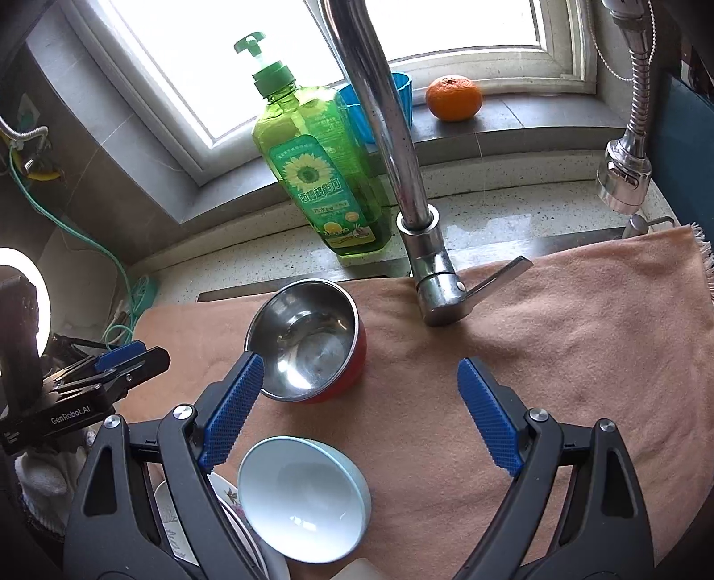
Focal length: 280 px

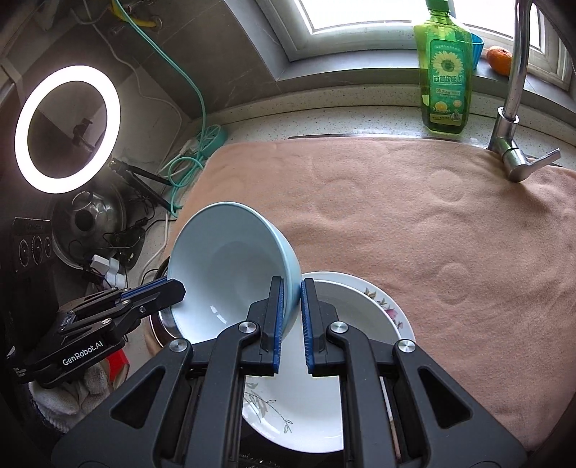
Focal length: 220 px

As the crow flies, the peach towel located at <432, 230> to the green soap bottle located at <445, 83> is 22.5 cm.
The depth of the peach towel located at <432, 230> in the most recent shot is 22.0 cm.
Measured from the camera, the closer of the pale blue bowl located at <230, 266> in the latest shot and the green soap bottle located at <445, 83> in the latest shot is the pale blue bowl.
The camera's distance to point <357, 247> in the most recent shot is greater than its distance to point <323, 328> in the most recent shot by 17.1 cm.
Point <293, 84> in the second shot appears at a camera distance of 42.1 cm.
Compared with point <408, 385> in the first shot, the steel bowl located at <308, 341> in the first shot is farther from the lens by 4.0 cm.
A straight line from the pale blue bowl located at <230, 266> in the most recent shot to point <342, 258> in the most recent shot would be 14.0 cm long.
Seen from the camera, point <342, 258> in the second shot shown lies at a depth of 25.5 cm.
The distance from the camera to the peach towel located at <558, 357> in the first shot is 17.9 cm.
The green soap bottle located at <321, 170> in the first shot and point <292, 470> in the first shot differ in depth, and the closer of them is point <292, 470> in the first shot.
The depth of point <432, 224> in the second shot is 22.3 cm.
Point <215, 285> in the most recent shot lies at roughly 16.9 cm from the camera.
